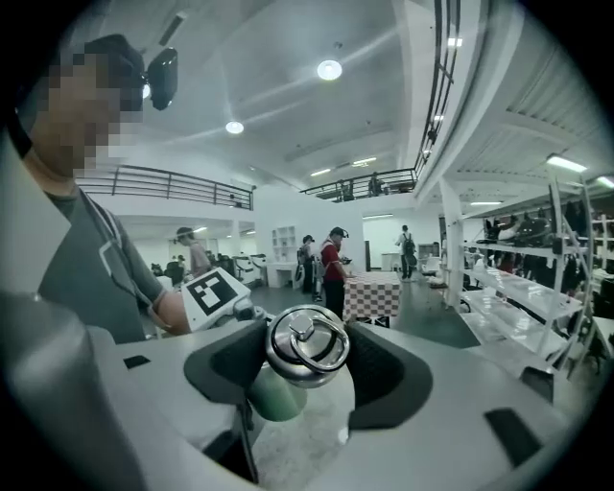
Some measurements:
### closer to camera: the point at (x=257, y=292) or the point at (x=422, y=289)?
point at (x=422, y=289)

### closer to camera: the point at (x=330, y=150) or the point at (x=186, y=198)?
point at (x=186, y=198)

### closer to camera: the point at (x=389, y=134) or the point at (x=409, y=311)?
point at (x=409, y=311)

